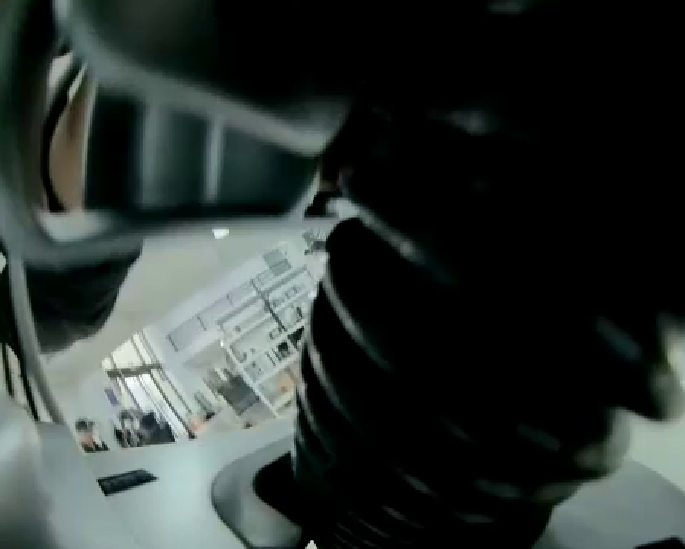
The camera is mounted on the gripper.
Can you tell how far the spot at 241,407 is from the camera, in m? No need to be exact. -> 3.3 m.
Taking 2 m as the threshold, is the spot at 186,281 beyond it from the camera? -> Yes.
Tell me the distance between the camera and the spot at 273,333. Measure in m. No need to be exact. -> 3.9 m.
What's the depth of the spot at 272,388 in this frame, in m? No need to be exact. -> 3.7 m.
